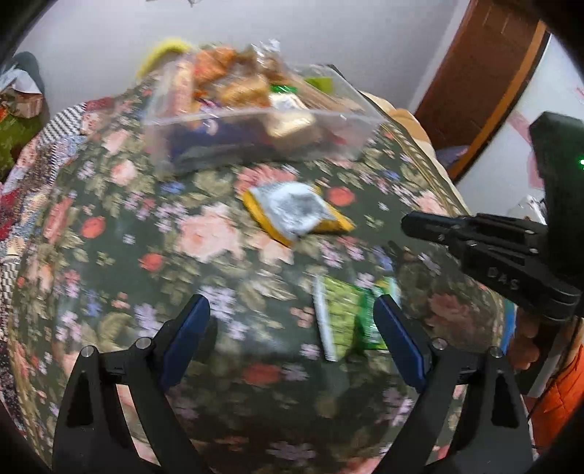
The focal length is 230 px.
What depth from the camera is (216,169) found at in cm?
21.5

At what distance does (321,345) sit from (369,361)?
36mm

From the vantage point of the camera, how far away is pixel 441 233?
0.420 feet

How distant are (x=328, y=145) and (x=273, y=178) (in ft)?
0.254

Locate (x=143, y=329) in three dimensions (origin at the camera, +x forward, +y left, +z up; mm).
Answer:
(126, 109, -68)

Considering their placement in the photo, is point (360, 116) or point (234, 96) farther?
point (360, 116)

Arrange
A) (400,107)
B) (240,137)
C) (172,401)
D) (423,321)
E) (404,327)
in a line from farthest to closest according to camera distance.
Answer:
(400,107)
(240,137)
(423,321)
(172,401)
(404,327)

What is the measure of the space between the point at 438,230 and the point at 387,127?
0.291 meters

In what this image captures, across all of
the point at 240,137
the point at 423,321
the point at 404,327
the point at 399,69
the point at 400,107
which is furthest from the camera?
the point at 400,107

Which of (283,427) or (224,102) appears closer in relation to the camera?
(283,427)

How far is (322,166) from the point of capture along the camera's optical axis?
9.68 inches

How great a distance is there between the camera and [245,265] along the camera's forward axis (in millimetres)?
164

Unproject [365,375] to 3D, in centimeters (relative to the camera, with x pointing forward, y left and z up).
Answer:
(12.1, -4.8, -9.1)

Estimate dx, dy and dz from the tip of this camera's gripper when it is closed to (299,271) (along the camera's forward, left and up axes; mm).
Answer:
(37, -5, 8)

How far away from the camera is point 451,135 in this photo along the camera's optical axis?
1.441 meters

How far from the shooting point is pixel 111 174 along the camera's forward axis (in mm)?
184

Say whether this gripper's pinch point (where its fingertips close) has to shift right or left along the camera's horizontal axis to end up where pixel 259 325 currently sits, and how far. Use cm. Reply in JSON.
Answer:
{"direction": "left", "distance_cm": 2.2}

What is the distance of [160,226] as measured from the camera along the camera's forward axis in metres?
0.174

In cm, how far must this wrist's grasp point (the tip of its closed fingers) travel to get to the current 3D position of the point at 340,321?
3.6

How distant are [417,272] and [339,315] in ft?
0.346

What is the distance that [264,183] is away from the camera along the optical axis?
8.48 inches

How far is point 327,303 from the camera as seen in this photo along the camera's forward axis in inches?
5.42

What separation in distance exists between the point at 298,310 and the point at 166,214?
14.2 centimetres

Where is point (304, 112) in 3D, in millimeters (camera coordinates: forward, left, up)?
(186, -11, 115)

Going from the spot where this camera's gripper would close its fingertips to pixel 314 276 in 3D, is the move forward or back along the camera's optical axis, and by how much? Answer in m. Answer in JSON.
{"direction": "forward", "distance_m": 0.036}

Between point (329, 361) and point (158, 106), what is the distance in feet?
0.843

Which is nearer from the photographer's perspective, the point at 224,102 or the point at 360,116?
the point at 224,102
